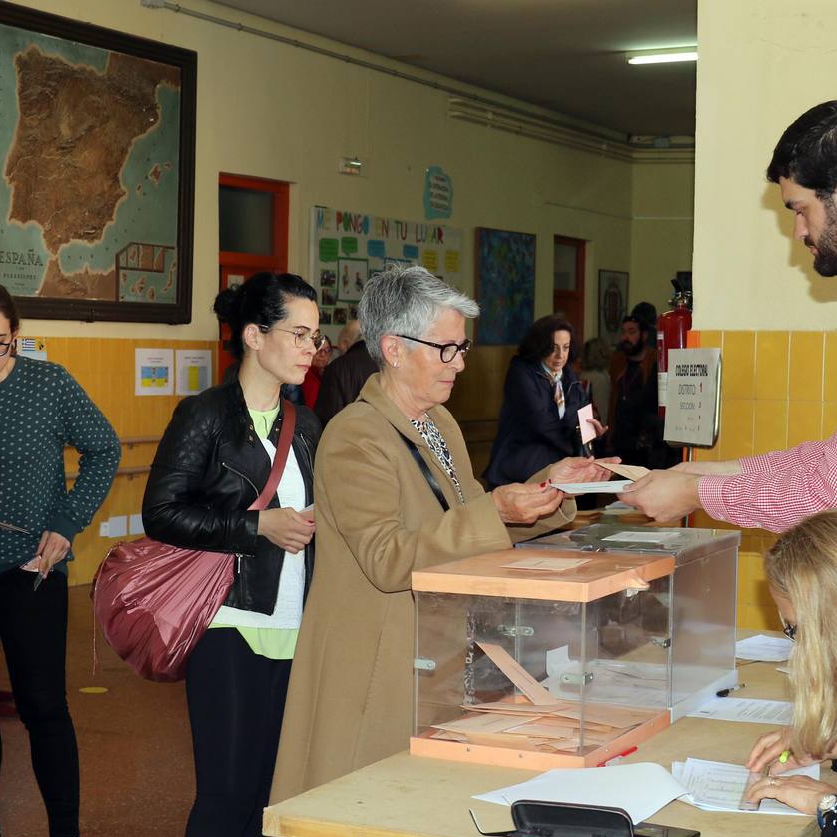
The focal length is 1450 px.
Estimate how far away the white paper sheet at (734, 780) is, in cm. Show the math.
Opposite edges: (671, 769), (818, 778)
Actual size ≈ 24.1 cm
Size in pixels = √((818 − 671)² + (778 − 769)²) = 147 px
Distance = focal length × actual size / size in pixels = 1450 × 24.1 / 147 = 237.7 cm
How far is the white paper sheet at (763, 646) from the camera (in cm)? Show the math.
Opposite edges: (735, 646), (791, 648)
Actual size ≈ 14.1 cm
Size in pixels = √((791 − 735)² + (648 − 646)²) = 56 px
Distance = focal length × actual size / size in pixels = 1450 × 14.1 / 56 = 365.1 cm
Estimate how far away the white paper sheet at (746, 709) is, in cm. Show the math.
Opposite edges: (689, 714), (789, 722)
Actual size ≈ 20.3 cm
Size in pixels = √((789 − 689)² + (722 − 714)²) = 100 px
Distance = focal length × actual size / size in pixels = 1450 × 20.3 / 100 = 294.4 cm
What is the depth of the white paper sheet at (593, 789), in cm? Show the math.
Opposite edges: (474, 798), (675, 779)
Actual size ≈ 31.6 cm
Size in pixels = √((675 − 474)² + (798 − 779)²) = 202 px
Distance = focal length × actual size / size in pixels = 1450 × 31.6 / 202 = 226.8 cm
